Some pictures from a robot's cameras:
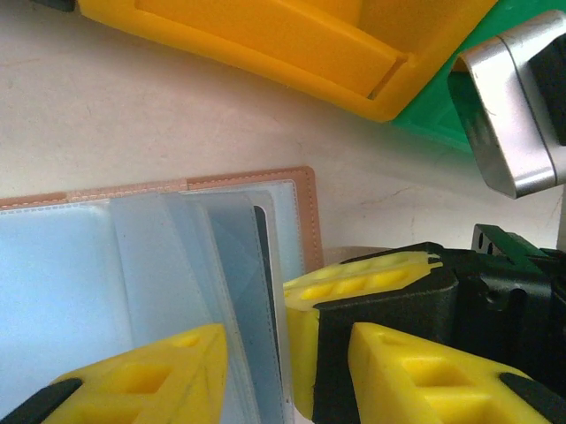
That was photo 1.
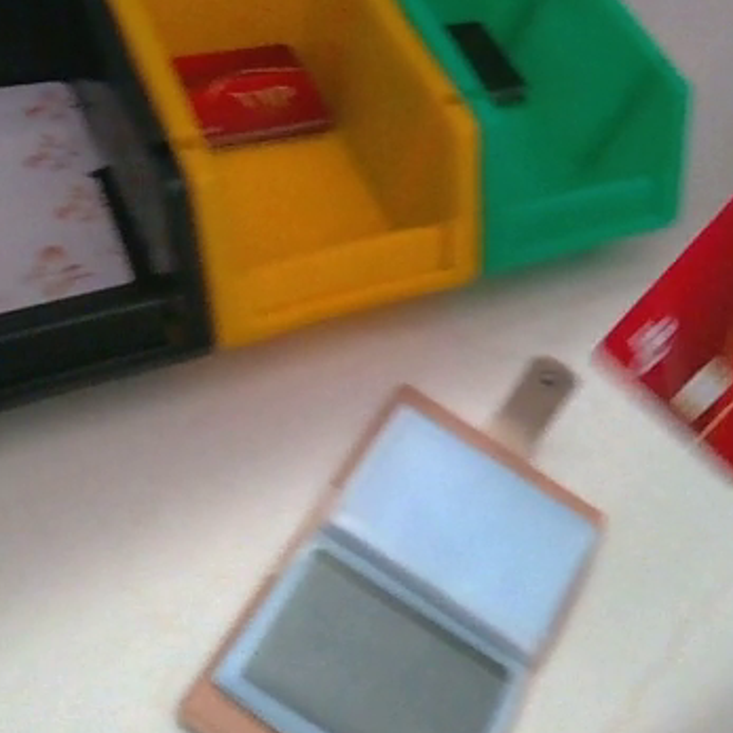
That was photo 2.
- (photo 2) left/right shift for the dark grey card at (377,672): 0.5 cm to the right
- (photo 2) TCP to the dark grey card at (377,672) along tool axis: 14.6 cm
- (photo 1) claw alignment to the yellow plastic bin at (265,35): 0.8 cm to the left, 7.5 cm up
